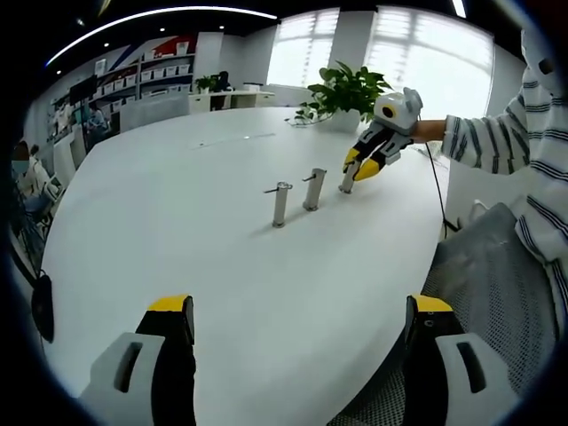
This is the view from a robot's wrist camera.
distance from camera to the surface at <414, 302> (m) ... 0.091
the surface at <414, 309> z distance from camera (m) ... 0.083
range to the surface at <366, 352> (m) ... 0.139
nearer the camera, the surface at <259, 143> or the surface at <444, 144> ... surface at <444, 144>
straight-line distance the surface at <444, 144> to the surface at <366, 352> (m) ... 0.384
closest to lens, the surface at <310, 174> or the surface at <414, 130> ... surface at <414, 130>
